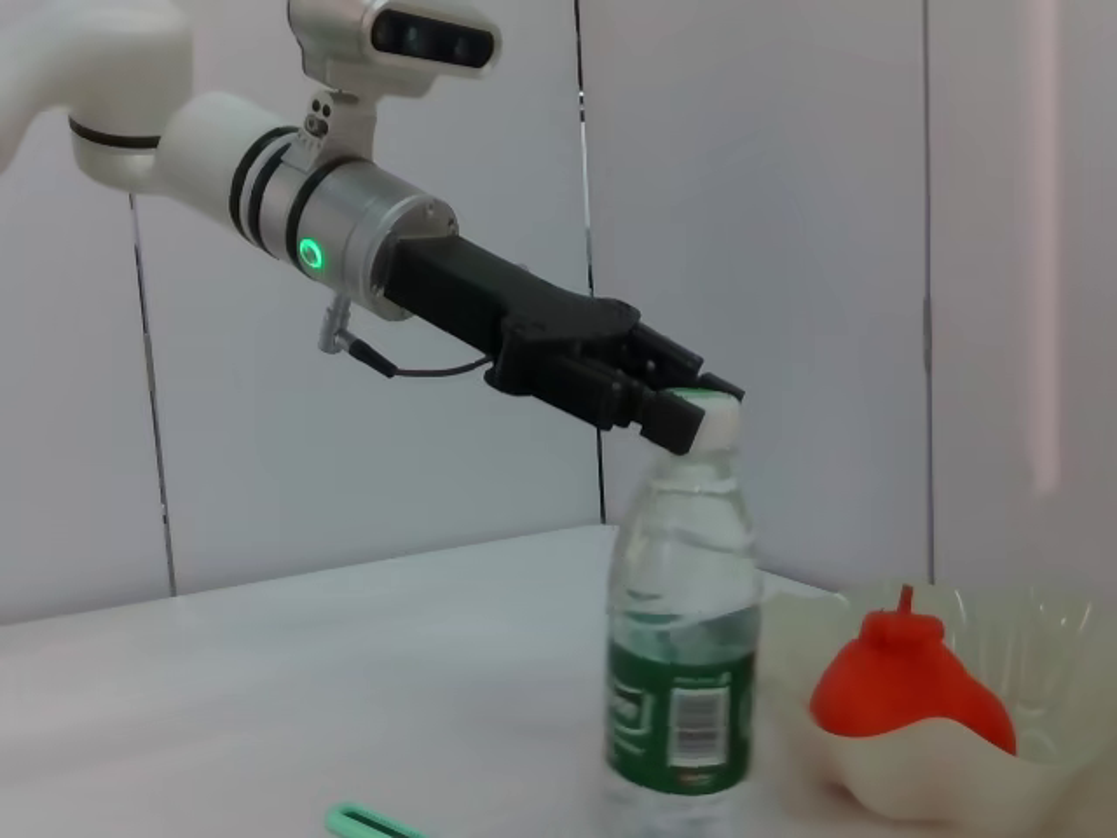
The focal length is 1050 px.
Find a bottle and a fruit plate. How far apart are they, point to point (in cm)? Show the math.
Bottle: at (685, 585), depth ≈ 38.8 cm
Fruit plate: at (1037, 645), depth ≈ 54.2 cm
Gap in the image plane ≈ 20.2 cm
Depth gap = 54.2 - 38.8 = 15.4 cm
Straight-line distance = √(gap in the image plane² + depth gap²) = √(20.2² + 15.4²) = 25.4 cm
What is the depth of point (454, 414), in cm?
95.8
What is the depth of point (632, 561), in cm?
39.9
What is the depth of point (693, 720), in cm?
38.5
